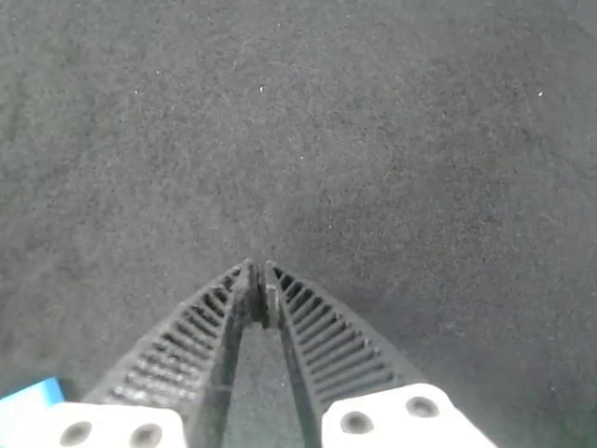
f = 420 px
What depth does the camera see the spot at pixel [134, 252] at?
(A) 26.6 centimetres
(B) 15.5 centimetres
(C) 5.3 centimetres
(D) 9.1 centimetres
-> (B)
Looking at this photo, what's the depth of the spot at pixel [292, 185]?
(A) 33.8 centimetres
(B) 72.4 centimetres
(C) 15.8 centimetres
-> (C)
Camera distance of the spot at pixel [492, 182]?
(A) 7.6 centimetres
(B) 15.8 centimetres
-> (B)
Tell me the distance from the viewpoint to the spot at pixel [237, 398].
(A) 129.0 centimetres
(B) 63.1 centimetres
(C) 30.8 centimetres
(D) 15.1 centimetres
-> (D)
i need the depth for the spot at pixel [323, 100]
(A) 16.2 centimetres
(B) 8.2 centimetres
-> (A)
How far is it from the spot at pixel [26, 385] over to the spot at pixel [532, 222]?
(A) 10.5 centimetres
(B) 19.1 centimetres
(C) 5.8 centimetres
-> (B)
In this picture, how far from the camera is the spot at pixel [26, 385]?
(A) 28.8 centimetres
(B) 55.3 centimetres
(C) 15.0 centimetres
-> (C)
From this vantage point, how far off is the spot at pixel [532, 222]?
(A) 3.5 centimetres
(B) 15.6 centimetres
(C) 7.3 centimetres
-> (B)
